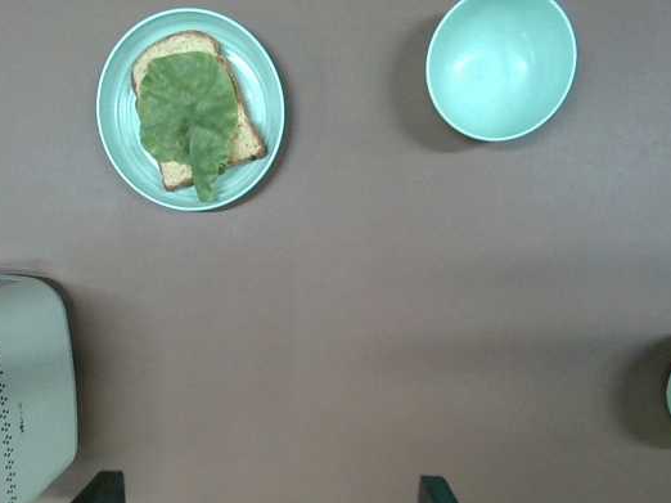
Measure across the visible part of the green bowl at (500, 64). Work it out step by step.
Real size ≈ 13.3 cm
Opposite edges: (426, 70), (575, 70)
Apparent size = 575 - 426 = 149 px
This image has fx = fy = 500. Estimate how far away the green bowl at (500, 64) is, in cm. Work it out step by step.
Distance = focal length * real size / apparent size = 500 * 13.3 / 149 = 44.6 cm
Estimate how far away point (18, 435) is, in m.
0.488
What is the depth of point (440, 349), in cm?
56.9
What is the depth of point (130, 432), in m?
0.622
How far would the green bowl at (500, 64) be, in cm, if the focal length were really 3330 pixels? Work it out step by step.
Distance = focal length * real size / apparent size = 3330 * 13.3 / 149 = 297.2 cm
